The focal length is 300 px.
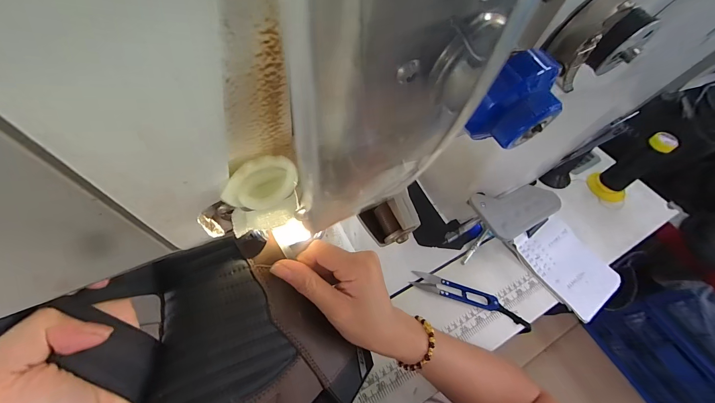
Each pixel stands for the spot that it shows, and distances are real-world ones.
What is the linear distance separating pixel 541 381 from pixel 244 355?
5.601 ft

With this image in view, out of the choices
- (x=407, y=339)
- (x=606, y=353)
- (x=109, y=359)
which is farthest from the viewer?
(x=606, y=353)

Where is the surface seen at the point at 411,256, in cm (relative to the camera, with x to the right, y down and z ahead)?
(8.0, 8.1, 44.4)

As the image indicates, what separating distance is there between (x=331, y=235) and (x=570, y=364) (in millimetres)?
1574

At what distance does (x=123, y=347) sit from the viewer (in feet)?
0.59

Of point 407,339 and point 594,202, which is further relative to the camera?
point 594,202

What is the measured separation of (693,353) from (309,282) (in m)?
1.51

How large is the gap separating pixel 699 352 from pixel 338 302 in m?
1.47

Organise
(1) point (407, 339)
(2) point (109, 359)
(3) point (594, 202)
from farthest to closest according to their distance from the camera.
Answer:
1. (3) point (594, 202)
2. (1) point (407, 339)
3. (2) point (109, 359)

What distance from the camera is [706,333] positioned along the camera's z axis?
971 mm

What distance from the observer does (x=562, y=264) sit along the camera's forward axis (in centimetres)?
45.4

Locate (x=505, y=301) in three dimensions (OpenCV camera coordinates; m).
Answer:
(0.208, 0.140, 0.427)

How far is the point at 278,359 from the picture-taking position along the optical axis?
0.22 m

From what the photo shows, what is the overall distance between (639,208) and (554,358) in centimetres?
107.9

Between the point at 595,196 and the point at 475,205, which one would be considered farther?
the point at 595,196

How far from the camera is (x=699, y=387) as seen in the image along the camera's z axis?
102.7 cm

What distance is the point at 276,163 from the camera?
8.9 centimetres

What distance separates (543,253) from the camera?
0.46m

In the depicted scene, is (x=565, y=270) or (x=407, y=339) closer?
(x=407, y=339)

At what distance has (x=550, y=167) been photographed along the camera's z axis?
17.54 inches

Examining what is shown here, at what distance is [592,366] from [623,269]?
1.19 metres

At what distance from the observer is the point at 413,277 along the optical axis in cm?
43.1

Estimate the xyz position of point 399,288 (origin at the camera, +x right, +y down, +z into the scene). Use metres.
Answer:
(0.059, 0.122, 0.428)
